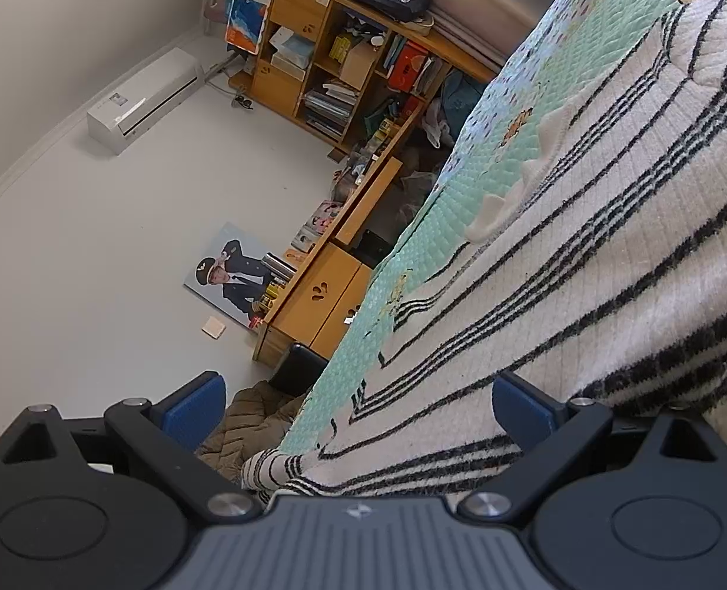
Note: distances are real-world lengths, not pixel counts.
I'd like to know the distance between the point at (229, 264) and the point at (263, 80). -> about 127.5 cm
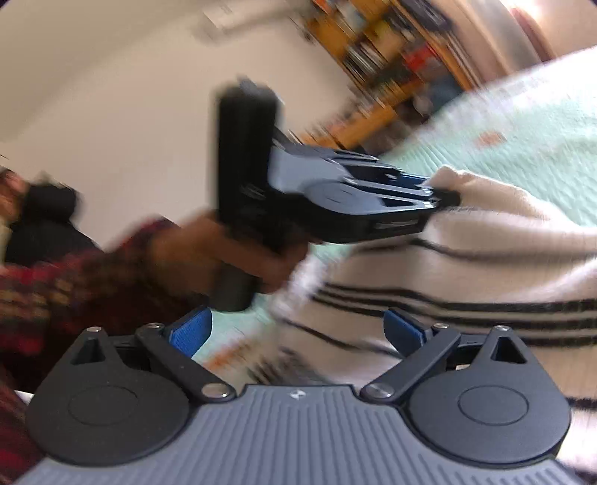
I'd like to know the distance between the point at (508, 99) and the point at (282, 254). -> about 97.1 cm
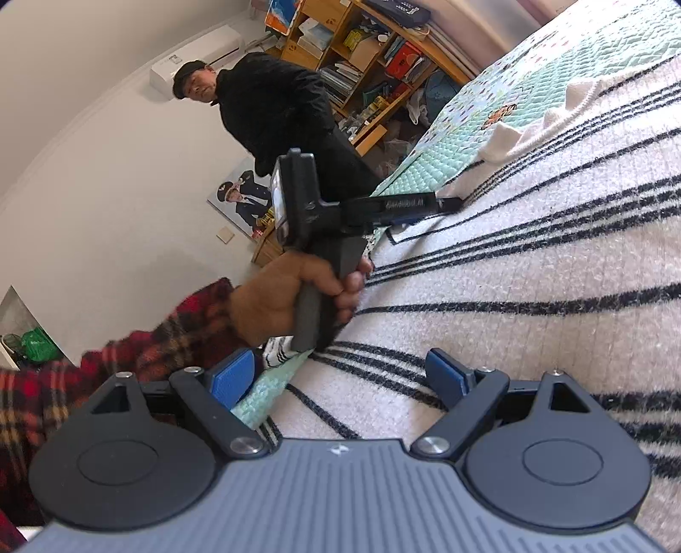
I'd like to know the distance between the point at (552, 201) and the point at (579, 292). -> about 7.9 cm
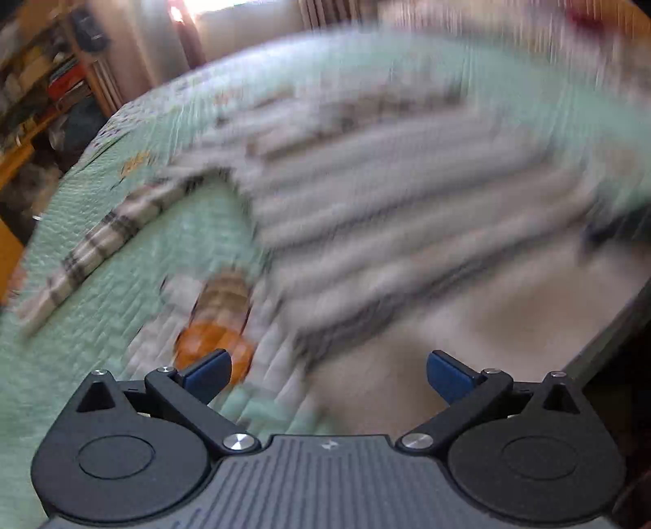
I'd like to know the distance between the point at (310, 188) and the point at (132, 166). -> about 40.9 cm
